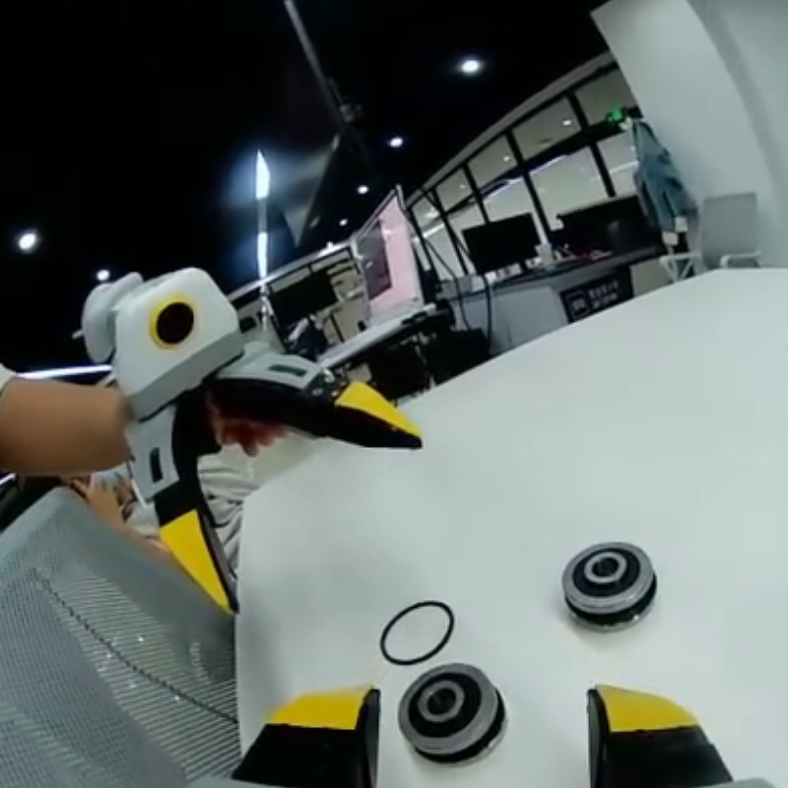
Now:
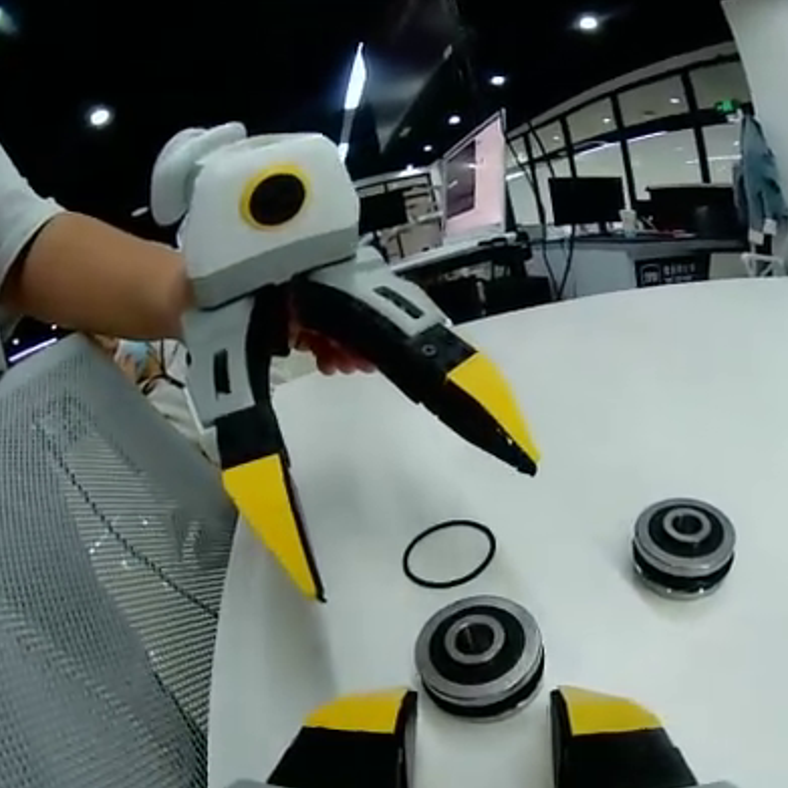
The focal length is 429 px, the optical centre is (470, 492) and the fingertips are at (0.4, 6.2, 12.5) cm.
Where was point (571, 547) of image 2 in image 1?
[515, 605]
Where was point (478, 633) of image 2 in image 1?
[444, 696]
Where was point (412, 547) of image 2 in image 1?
[386, 632]
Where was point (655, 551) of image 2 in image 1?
[581, 597]
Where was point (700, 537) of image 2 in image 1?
[618, 575]
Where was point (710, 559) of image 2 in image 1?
[631, 591]
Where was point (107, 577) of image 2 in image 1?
[126, 700]
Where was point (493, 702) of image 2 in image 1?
[464, 748]
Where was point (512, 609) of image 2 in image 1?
[470, 672]
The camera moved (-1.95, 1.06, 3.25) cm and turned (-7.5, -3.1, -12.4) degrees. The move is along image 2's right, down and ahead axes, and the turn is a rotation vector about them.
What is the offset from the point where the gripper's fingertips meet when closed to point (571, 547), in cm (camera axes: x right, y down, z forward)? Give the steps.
Match in image 1: (515, 605)
Lens distortion: small
Without the rotation = (515, 605) rotated by (7.5, 3.1, 12.4) degrees = (518, 557)
Disparity in x = 518 - 571 = -53 px
Pixels from centre = 518 - 470 = 48 px
Depth = (focal length * move right - pixels from centre * move ahead) / disparity = (429 * (-1.95) - 48 * 3.25) / (-53) = (-836.55 - 156) / (-53) = -992.55 / (-53) = 18.7 cm
Right of the camera = (x - centre x) * depth / focal length = (571 - 470) * 18.7 / 429 = 4.4 cm
Down from the camera = (y - centre y) * depth / focal length = (547 - 492) * 18.7 / 429 = 2.4 cm
From the fingertips = (right, down, depth) - fingertips = (4.4, 2.4, 18.7) - (0.4, 6.2, 12.5) = (4.0, -3.8, 6.2) cm
Between the fingers? no
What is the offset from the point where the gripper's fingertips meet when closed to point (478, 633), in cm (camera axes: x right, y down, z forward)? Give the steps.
Match in image 1: (444, 696)
Lens distortion: too large to triangulate
Estimated depth ≈ 13.2 cm
Right of the camera ≈ 0.3 cm
Down from the camera ≈ 4.5 cm
From the fingertips = (right, down, depth) - fingertips = (0.3, 4.5, 13.2) - (0.4, 6.2, 12.5) = (-0.1, -1.7, 0.7) cm
Between the fingers? maybe
